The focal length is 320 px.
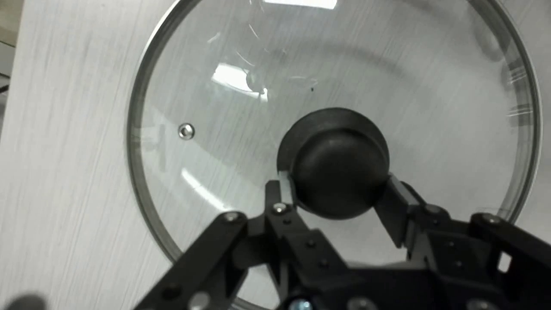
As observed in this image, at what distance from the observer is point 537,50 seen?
237mm

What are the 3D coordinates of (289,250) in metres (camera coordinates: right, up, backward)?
(0.004, -0.029, -0.098)

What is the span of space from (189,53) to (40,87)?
0.404 ft

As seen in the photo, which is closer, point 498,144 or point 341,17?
point 341,17

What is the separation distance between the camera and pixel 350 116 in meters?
0.155

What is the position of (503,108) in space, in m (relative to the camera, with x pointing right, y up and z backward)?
(0.178, 0.037, -0.249)

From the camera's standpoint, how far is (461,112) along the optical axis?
0.252 metres

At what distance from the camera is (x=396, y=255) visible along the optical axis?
0.986ft

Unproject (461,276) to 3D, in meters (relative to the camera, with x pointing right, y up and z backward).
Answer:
(0.049, -0.032, -0.084)

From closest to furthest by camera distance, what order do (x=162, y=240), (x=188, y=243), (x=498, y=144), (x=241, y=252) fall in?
1. (x=241, y=252)
2. (x=162, y=240)
3. (x=498, y=144)
4. (x=188, y=243)

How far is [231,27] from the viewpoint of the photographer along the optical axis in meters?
0.237

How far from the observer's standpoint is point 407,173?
0.889 feet

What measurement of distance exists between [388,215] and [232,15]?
7.05 inches

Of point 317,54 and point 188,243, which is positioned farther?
point 188,243

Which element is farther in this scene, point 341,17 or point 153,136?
point 153,136

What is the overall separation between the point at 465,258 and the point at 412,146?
185mm

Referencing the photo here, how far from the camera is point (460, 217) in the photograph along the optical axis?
28.1cm

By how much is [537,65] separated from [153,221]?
305 millimetres

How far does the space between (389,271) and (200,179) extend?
0.685ft

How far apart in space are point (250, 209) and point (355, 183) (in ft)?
0.513

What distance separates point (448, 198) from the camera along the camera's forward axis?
10.90 inches

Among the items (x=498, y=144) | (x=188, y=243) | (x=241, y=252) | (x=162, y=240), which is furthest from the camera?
(x=188, y=243)

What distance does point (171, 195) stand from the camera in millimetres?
282
